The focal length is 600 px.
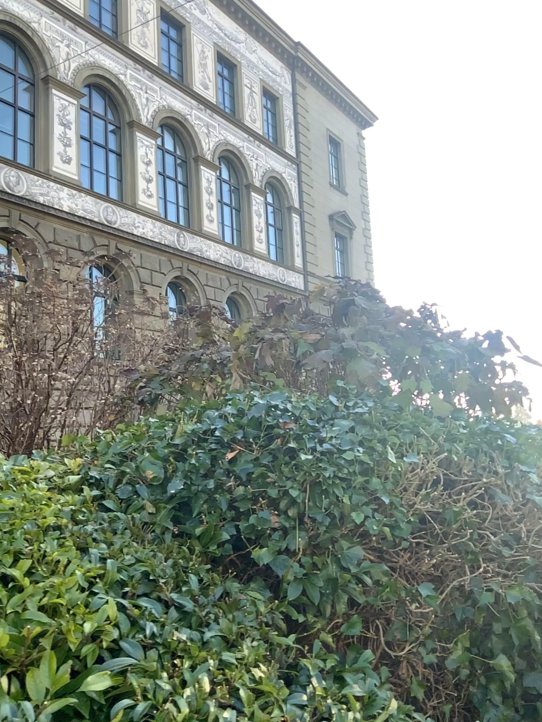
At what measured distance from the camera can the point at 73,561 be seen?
141 cm

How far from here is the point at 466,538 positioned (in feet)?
6.77

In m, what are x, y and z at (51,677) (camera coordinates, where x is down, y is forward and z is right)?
(0.59, 1.09, -0.40)

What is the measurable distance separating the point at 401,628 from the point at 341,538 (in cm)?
36

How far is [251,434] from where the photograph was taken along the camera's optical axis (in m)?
2.01

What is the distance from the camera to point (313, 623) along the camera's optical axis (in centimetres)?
165

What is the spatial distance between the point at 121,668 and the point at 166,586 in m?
0.32

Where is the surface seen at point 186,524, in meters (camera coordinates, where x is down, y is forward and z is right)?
(0.53, 1.84, -0.26)

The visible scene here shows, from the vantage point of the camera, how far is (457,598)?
6.37ft

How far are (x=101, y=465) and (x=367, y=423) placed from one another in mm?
960

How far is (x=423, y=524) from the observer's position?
2084mm

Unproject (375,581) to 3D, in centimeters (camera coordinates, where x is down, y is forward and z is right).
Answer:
(69, 182, 32)

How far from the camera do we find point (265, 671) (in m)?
1.34

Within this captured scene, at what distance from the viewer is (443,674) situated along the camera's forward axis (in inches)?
74.4

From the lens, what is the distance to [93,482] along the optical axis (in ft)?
6.23

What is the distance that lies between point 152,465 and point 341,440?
625 mm

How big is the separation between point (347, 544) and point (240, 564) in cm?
33
